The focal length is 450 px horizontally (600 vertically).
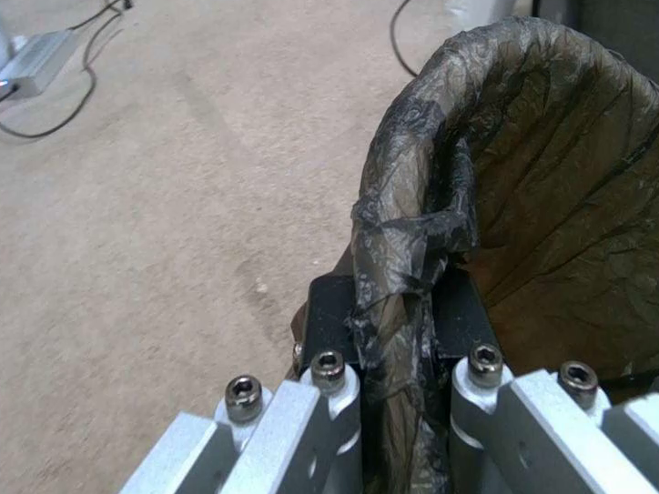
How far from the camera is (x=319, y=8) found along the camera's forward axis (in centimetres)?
132.7

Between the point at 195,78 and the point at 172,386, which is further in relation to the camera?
the point at 195,78

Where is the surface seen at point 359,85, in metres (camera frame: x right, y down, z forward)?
(0.071, -0.291, 1.052)

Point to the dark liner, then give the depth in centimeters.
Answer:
[606,200], 18.9 centimeters

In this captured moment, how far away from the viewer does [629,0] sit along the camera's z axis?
84.0cm

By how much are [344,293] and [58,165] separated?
3.633ft

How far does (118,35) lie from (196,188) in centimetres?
75.7

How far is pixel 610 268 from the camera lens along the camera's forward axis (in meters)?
0.20

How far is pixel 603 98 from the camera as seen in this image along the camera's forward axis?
0.556ft

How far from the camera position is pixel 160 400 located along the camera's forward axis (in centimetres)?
64.9

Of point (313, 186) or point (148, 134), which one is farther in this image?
point (148, 134)

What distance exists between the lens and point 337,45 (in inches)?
46.42

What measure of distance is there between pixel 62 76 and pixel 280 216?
88.3 cm

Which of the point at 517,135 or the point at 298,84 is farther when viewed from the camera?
the point at 298,84

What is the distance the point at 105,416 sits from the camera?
647mm

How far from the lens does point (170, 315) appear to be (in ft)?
2.42

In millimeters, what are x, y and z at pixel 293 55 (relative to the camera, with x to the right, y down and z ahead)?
(-95, -385, 1179)

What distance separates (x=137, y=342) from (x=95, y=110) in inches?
25.60
